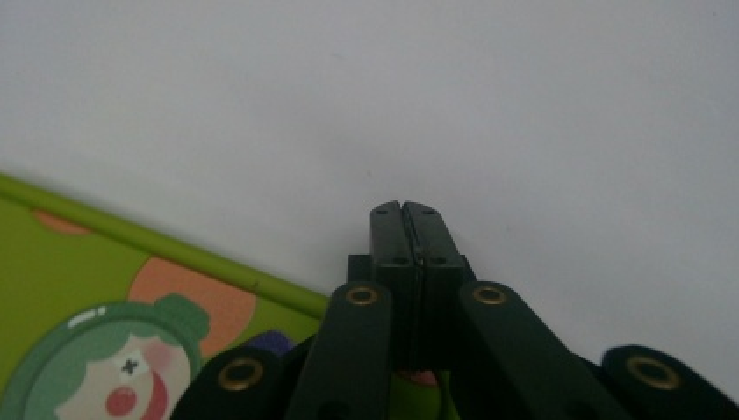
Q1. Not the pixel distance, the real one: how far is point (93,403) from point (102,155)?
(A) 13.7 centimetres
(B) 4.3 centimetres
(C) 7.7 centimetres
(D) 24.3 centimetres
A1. (C) 7.7 centimetres

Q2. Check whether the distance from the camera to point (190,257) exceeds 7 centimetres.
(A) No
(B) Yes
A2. (B) Yes

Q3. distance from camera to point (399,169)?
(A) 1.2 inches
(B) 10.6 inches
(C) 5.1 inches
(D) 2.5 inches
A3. (C) 5.1 inches

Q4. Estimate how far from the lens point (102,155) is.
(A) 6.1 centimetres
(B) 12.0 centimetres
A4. (B) 12.0 centimetres

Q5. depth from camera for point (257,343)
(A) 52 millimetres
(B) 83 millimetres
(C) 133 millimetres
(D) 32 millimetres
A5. (B) 83 millimetres

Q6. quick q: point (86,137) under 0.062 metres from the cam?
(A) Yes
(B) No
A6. (B) No

